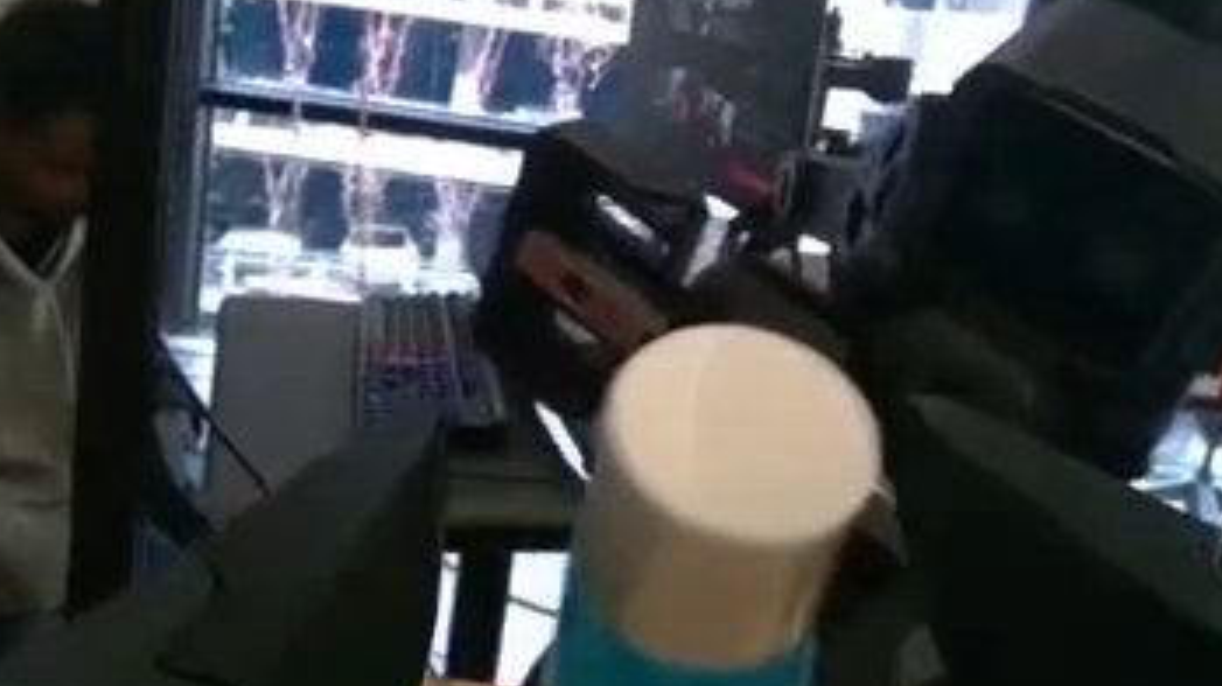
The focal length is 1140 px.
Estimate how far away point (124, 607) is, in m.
0.066
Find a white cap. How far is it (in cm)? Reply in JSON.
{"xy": [737, 477], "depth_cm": 8.4}
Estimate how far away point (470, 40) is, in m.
3.667
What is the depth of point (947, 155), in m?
0.188
